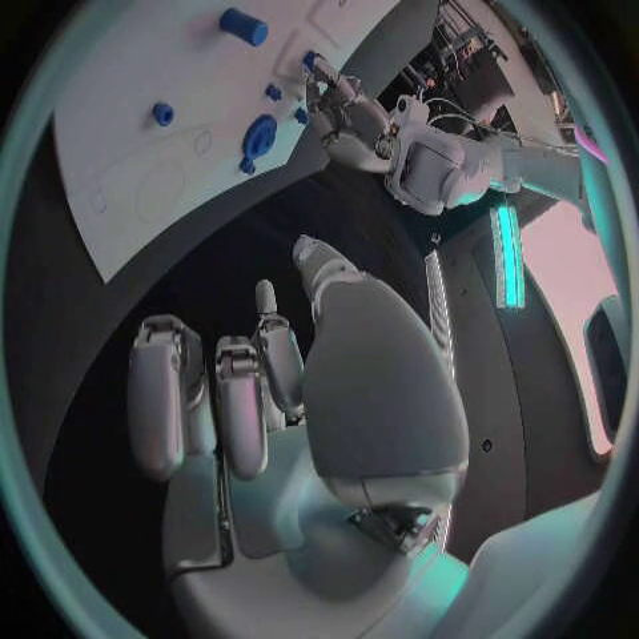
how far apart the point at (x=208, y=184) and the point at (x=201, y=171)
Measure in cm.
My estimate is 3.2 cm.
What's the depth to the point at (x=201, y=171), in cm?
It's about 17.1 cm away.
How far apart are the point at (x=173, y=232) and the point at (x=187, y=184) in real space, point to point, in cm?
Straight line: 8.7 cm.
Check whether the point at (x=292, y=131) lies at a greater depth than the point at (x=173, y=232).
Yes.
What distance separates the point at (x=208, y=184) from the camera, in cm?
Around 20.2 cm.
Please tell me the depth of the point at (x=176, y=168) as seen from the camera. Measure in cm.
The point at (x=176, y=168) sits about 13.3 cm away.
How far does the camera sit from the point at (x=156, y=244), in cm?
Its depth is about 19.5 cm.
